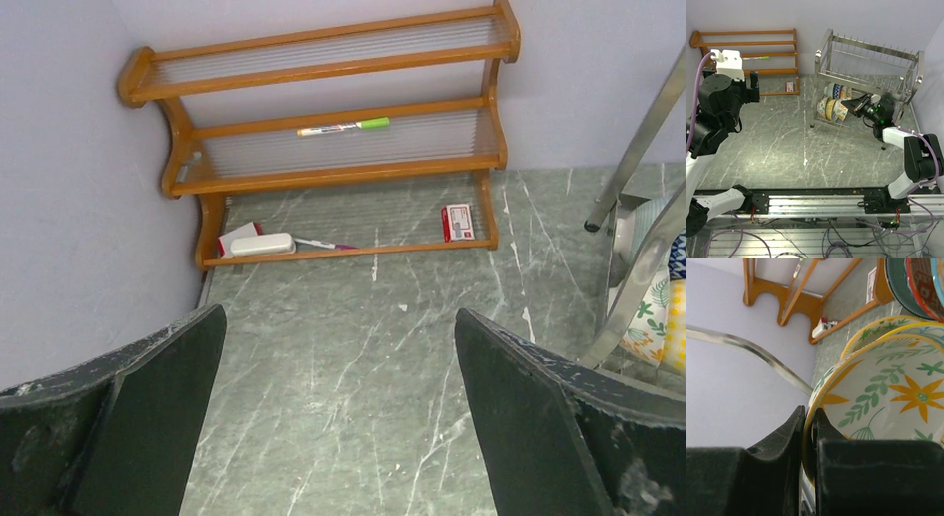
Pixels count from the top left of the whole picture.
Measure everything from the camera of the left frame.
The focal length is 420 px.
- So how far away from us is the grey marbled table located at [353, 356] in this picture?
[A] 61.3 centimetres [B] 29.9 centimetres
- A
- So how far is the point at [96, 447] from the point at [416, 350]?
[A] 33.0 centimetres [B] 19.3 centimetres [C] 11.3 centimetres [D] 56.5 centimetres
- D
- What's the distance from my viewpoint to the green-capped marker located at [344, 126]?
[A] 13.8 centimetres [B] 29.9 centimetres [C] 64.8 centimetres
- C
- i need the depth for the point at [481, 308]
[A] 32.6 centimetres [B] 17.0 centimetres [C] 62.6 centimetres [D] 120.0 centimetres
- C
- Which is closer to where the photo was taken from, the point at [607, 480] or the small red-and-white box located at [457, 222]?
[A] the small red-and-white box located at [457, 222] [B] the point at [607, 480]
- B
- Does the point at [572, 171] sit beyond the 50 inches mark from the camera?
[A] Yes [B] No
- B
